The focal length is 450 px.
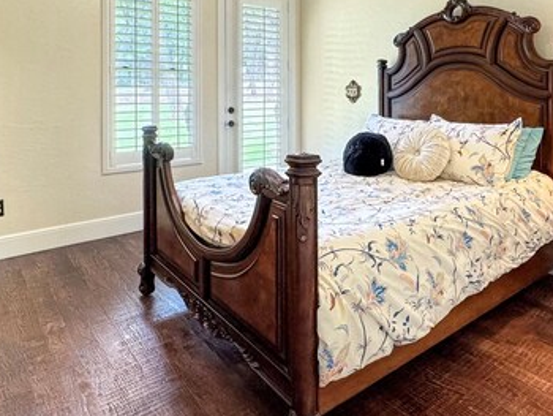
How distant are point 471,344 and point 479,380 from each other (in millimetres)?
303

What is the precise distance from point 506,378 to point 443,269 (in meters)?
0.57

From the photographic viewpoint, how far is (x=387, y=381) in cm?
202

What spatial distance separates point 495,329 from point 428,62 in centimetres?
205

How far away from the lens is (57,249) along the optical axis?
3748mm

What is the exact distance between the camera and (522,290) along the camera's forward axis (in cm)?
272

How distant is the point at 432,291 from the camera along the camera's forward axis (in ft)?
5.95

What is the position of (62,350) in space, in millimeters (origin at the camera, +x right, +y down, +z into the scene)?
(-1017, 662, 2354)

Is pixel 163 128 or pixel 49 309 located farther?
pixel 163 128

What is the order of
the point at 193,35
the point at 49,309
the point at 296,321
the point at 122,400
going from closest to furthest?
the point at 296,321, the point at 122,400, the point at 49,309, the point at 193,35

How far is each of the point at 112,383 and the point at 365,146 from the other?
194 centimetres

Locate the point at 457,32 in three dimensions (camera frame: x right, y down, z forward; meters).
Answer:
(1.38, -1.33, 3.16)

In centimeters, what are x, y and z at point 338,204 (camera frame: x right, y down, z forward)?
(31, -3, 220)

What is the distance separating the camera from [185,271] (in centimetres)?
239

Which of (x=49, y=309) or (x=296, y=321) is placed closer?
(x=296, y=321)

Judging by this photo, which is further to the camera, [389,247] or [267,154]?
[267,154]

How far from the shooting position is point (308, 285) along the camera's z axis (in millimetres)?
1473

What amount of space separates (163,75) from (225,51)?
68 centimetres

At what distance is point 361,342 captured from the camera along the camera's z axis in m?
1.57

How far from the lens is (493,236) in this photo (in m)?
2.15

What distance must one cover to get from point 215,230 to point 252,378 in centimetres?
66

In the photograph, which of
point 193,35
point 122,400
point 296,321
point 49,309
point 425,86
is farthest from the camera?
point 193,35

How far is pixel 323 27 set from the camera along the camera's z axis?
14.7 feet
